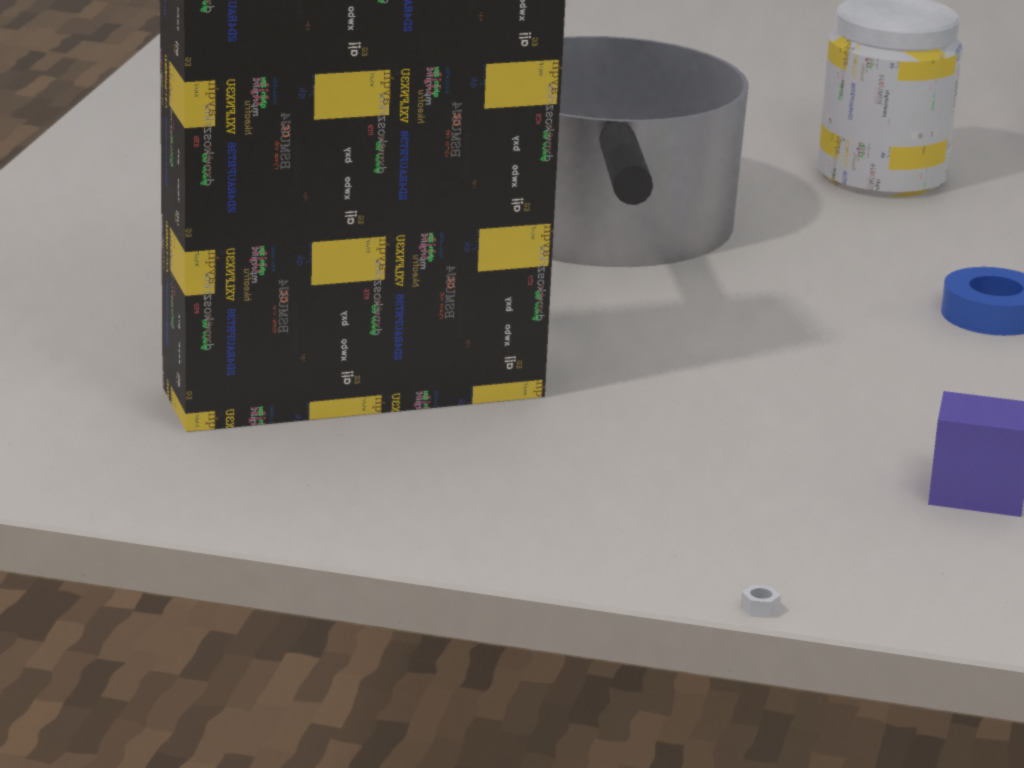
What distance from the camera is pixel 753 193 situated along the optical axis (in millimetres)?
1907

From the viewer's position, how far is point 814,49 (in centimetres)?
220.2

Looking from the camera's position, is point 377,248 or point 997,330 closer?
point 377,248

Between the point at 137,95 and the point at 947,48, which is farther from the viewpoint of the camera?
the point at 137,95

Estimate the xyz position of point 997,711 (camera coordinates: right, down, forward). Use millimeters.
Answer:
(226, 153, 1353)

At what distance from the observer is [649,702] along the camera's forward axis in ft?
9.401

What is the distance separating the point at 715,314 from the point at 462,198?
242mm

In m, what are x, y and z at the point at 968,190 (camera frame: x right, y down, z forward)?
(0.304, -0.129, 1.930)

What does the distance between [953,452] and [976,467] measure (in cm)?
1.4

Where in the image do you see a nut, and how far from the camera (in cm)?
[760, 601], 137.2 cm

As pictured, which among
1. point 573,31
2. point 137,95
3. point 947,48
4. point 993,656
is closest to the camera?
point 993,656

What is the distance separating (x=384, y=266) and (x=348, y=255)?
0.070 feet

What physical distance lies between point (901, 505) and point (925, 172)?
465mm

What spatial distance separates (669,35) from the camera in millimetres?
2219

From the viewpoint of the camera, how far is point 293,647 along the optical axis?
2.935 m

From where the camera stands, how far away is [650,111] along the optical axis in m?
1.901

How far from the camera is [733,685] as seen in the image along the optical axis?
2903mm

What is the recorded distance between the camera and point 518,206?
1543mm
